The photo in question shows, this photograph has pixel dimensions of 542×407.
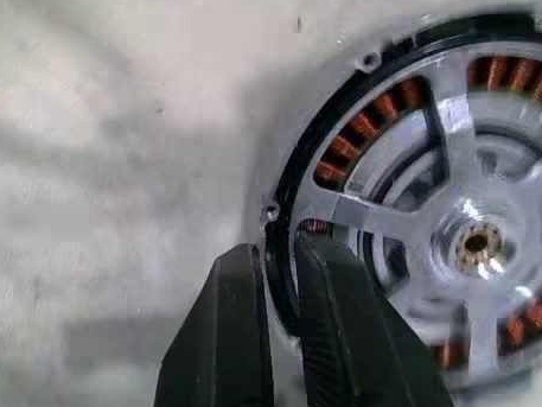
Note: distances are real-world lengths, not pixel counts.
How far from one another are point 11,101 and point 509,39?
111 mm

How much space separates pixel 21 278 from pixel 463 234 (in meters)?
0.11

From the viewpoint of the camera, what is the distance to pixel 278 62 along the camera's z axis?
11.6 centimetres

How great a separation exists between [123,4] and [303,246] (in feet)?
0.21

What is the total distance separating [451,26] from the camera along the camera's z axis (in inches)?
4.52

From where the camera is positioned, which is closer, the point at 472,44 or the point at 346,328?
the point at 346,328

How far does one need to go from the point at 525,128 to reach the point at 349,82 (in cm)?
4.6

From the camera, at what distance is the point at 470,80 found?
11.6cm

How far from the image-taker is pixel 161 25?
0.11 meters

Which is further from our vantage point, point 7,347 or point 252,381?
point 7,347

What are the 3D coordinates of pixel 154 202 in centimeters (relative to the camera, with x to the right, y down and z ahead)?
(-2.8, 0.0, 11.3)

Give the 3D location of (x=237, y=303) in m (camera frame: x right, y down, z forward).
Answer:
(-0.005, 0.015, 0.072)

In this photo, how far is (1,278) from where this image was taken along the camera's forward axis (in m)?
0.10

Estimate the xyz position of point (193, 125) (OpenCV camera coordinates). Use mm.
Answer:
(-18, -19, 112)

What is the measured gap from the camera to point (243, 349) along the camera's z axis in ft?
0.21

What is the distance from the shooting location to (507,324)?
0.13 m

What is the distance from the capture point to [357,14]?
0.12 metres

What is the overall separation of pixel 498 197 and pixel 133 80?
3.62 inches

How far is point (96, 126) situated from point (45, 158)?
0.01m

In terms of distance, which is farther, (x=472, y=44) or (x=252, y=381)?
(x=472, y=44)

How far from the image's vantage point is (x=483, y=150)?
0.391 feet
